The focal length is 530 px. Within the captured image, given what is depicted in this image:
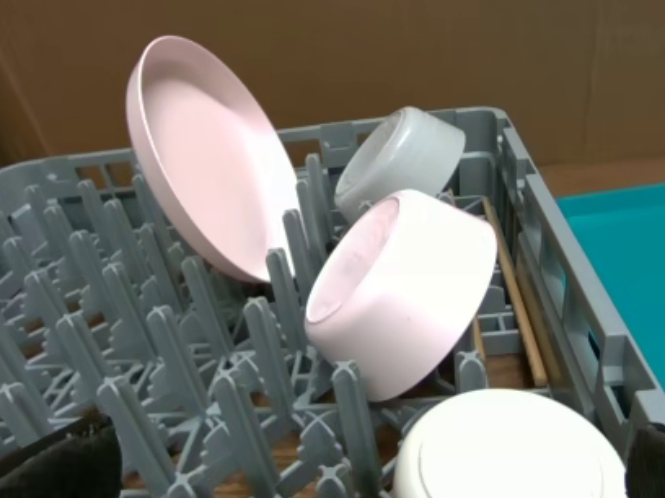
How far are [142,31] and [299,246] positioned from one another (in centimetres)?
36.4

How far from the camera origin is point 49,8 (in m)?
0.593

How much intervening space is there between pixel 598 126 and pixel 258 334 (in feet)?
1.506

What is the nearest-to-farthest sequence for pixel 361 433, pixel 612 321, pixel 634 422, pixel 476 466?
pixel 476 466
pixel 634 422
pixel 612 321
pixel 361 433

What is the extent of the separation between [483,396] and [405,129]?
0.264 m

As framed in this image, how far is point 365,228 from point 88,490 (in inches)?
8.77

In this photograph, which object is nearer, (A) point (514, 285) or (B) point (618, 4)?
(A) point (514, 285)

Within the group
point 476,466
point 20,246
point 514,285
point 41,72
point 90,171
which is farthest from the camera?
point 41,72

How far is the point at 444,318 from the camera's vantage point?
0.233 meters

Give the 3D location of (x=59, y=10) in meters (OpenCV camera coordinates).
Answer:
(-0.290, -0.255, 0.592)

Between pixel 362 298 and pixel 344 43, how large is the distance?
1.288 feet

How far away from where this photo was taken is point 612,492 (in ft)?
0.376

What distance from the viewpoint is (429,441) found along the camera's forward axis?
0.134 metres

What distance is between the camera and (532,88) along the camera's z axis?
543mm

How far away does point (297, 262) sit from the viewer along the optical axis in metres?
0.377

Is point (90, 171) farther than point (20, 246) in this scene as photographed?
Yes

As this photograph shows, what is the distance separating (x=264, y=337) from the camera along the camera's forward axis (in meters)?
0.288

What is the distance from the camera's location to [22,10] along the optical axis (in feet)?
1.969

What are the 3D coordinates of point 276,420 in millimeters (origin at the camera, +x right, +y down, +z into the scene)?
(-31, 97, 301)

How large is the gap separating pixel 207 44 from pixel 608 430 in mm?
536

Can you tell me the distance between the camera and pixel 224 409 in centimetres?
24.0

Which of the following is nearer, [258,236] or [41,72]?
[258,236]

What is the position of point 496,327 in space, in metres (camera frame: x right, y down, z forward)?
(0.108, 0.052, 0.339)
